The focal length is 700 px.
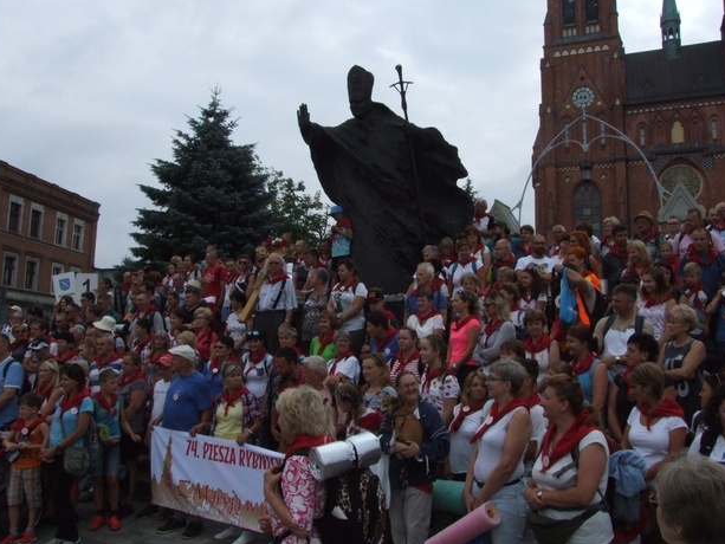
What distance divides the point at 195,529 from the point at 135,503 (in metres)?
1.45

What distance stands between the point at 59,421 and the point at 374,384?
348 centimetres

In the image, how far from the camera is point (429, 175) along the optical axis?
11.0m

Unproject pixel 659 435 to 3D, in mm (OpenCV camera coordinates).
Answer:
(1946, 1074, 4590)

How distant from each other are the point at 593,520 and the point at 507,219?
1667 centimetres

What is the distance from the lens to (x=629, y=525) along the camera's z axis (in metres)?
4.34

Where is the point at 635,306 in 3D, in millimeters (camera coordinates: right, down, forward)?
(2555, 326, 6537)

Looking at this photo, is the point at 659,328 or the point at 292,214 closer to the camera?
the point at 659,328

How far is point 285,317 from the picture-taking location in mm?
9432

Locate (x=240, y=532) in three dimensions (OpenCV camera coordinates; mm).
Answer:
(-1228, 2629, 7021)

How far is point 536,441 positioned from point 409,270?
18.8 feet

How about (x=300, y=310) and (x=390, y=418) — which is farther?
(x=300, y=310)

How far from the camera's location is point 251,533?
687 centimetres

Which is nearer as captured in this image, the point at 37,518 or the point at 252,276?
the point at 37,518

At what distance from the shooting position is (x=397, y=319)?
1017 cm

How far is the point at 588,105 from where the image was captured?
217 ft

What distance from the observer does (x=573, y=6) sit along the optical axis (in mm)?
69665

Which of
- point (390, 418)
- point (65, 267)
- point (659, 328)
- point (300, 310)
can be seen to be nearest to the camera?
point (390, 418)

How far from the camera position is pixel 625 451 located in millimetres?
4372

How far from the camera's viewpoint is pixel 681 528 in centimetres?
222

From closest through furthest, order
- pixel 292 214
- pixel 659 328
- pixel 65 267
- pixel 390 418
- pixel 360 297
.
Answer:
pixel 390 418 < pixel 659 328 < pixel 360 297 < pixel 292 214 < pixel 65 267

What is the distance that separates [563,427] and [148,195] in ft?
68.8

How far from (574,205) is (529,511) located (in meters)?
65.4
